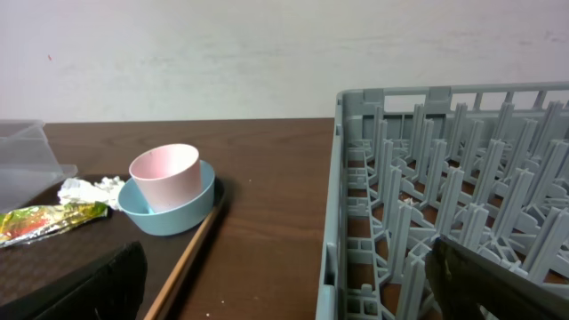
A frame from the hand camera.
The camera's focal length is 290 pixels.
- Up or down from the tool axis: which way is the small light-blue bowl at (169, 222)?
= down
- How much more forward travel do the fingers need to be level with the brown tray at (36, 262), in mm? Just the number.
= 175
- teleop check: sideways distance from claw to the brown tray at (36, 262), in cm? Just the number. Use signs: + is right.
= -28.3
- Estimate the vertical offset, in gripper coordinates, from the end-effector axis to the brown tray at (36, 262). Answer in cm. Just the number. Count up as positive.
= -17.4
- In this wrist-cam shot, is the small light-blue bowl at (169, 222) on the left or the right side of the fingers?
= left
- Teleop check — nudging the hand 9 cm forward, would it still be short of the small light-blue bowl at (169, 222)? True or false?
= True
